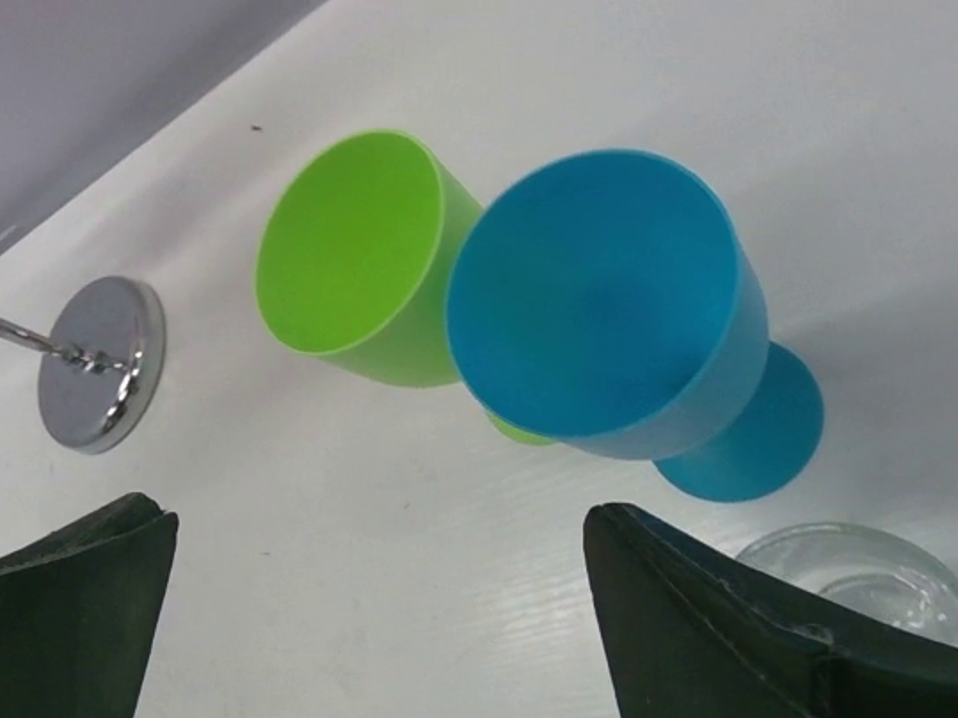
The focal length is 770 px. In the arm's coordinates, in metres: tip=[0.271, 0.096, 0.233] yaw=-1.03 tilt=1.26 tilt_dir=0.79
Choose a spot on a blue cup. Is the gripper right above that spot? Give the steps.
Blue cup: at (617, 354)
Spot straight below the gripper: (702, 597)
Gap right in the image ≈ 0.002 m
Gap up in the image ≈ 0.081 m
Image right, in the arm's axes = (cos(yaw), sin(yaw)) = (cos(-1.03), sin(-1.03)) = (0.515, -0.857)
Image up, in the arm's axes = (-sin(yaw), cos(yaw)) = (0.857, 0.515)
Move = gap right × image right + gap up × image up = 0.002 × (0.515, -0.857) + 0.081 × (0.857, 0.515) = (0.070, 0.040) m
Target = tip + move = (0.271, 0.096) + (0.070, 0.040) = (0.341, 0.136) m
Length of the move = √(0.070² + 0.040²) = 0.081 m
Lined up (within 0.02 m)? 0.081 ≥ 0.02, so no
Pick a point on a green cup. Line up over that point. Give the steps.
Green cup: at (375, 212)
Spot straight below the gripper: (702, 597)
Gap right in the image ≈ -0.069 m
Gap up in the image ≈ 0.138 m
Image right, in the arm's axes = (cos(yaw), sin(yaw)) = (cos(-1.03), sin(-1.03)) = (0.515, -0.857)
Image up, in the arm's axes = (-sin(yaw), cos(yaw)) = (0.857, 0.515)
Move = gap right × image right + gap up × image up = -0.069 × (0.515, -0.857) + 0.138 × (0.857, 0.515) = (0.083, 0.130) m
Target = tip + move = (0.271, 0.096) + (0.083, 0.130) = (0.354, 0.226) m
Length of the move = √(0.083² + 0.130²) = 0.154 m
Lined up already (within 0.02 m)? 0.154 ≥ 0.02, so no
